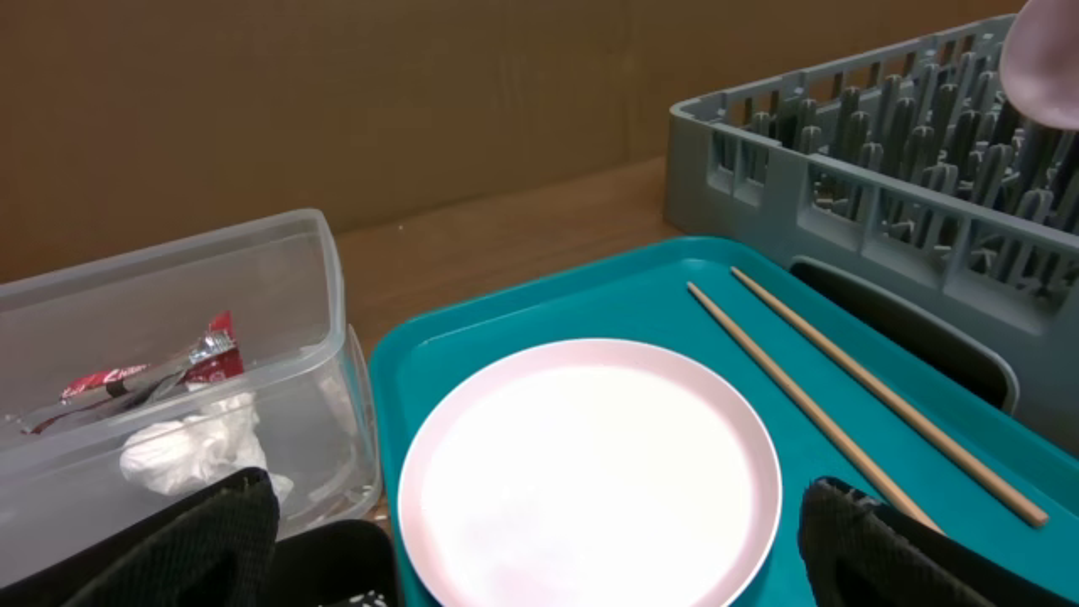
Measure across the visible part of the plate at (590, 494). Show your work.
Actual span: about 18.5 cm
Edges: (402, 472), (779, 472)
Span in the image = 779 - 402 = 377 px
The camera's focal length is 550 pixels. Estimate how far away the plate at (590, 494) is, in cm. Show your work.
Distance from the camera = focal length * actual span / span in the image = 550 * 18.5 / 377 = 27.0 cm
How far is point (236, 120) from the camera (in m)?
0.507
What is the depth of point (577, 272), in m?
0.434
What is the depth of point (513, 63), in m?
0.559
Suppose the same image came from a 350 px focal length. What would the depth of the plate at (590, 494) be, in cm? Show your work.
Distance from the camera = focal length * actual span / span in the image = 350 * 18.5 / 377 = 17.2 cm
